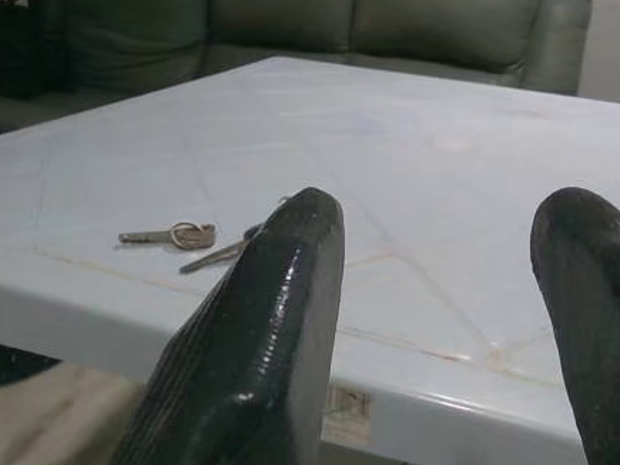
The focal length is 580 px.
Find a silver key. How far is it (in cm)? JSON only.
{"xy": [188, 237], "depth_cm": 35.8}
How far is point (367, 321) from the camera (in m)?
0.30
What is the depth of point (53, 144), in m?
0.50
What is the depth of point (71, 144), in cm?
50.8
